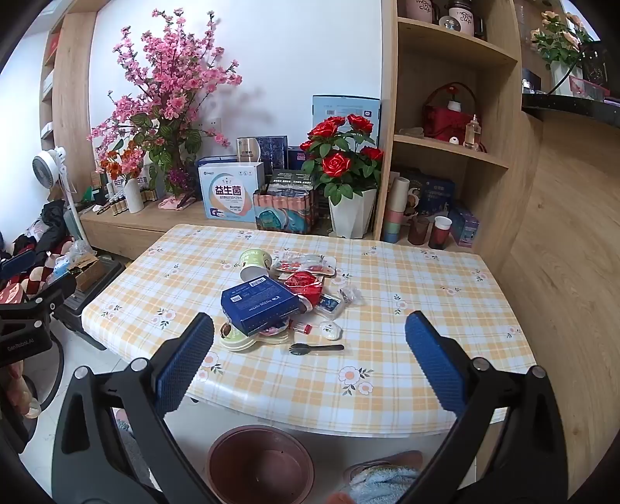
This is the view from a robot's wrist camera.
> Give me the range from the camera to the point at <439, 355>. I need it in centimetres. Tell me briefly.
Looking through the camera, the point at <439, 355> is about 7.9 cm away.
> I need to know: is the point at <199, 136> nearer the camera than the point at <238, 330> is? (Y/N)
N.
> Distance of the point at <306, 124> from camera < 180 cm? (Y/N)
Y.
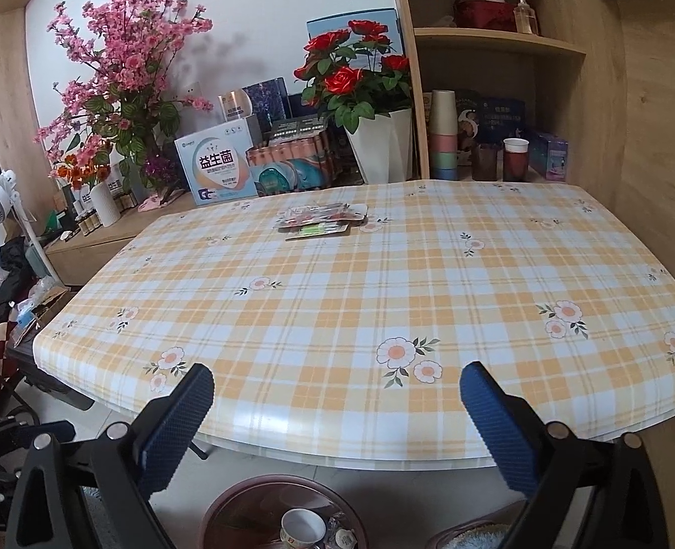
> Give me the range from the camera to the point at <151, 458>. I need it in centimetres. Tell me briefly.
Looking through the camera, the point at <151, 458> is about 6.1 cm away.
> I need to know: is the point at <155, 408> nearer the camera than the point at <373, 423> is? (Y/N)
Y.
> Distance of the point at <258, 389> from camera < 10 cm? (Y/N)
N.
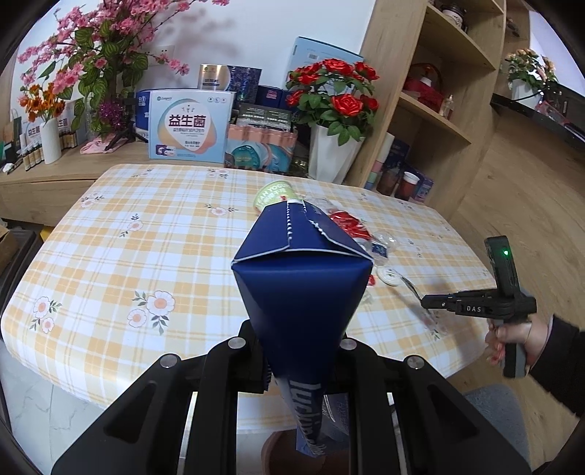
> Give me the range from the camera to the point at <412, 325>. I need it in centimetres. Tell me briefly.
Looking through the camera, the point at <412, 325> is about 32.0 cm away.
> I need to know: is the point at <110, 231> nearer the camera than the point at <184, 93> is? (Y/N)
Y.
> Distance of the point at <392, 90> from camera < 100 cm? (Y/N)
Y.
